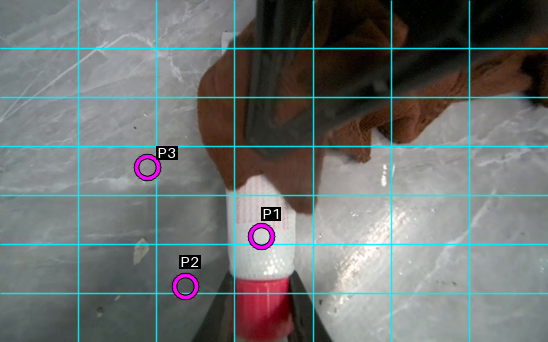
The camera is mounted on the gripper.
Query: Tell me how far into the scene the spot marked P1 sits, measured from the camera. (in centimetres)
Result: 8.3
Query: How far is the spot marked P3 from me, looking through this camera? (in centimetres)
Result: 12.1
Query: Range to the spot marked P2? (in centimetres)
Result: 10.7
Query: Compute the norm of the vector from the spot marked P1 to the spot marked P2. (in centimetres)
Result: 5.9
